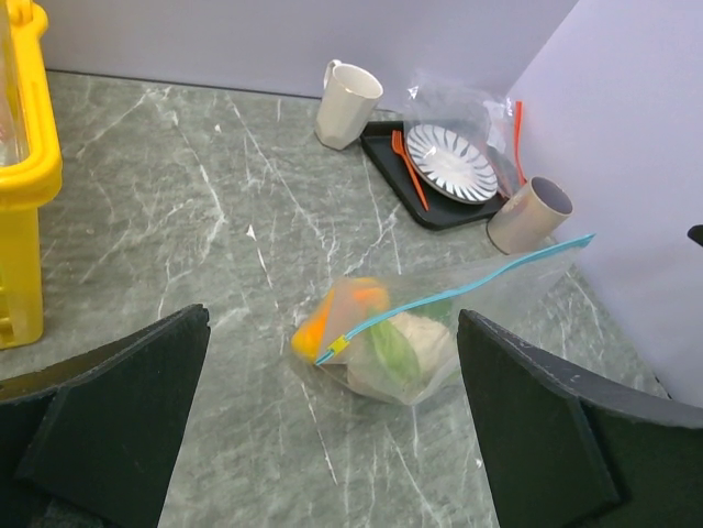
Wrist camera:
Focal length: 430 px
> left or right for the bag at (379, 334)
Right
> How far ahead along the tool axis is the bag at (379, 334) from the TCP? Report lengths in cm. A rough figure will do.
12 centimetres
